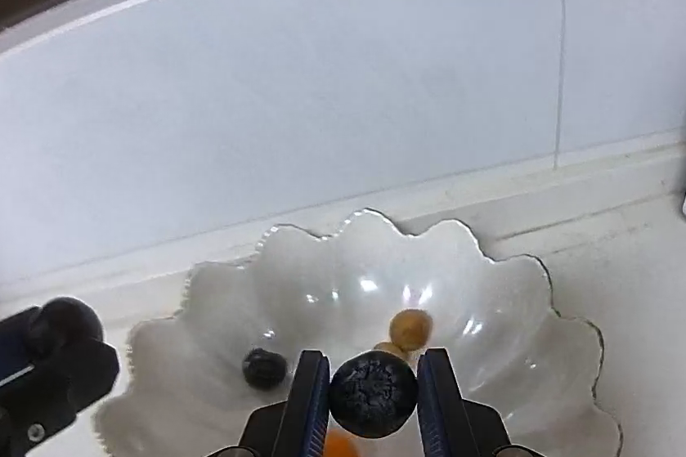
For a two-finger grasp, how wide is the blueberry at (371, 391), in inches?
0.8in wide.
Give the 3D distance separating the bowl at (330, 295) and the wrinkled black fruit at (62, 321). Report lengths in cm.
It's about 23.0cm.
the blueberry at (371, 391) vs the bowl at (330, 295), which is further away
The bowl is more distant.
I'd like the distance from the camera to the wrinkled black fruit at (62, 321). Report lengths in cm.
Around 13.0cm.
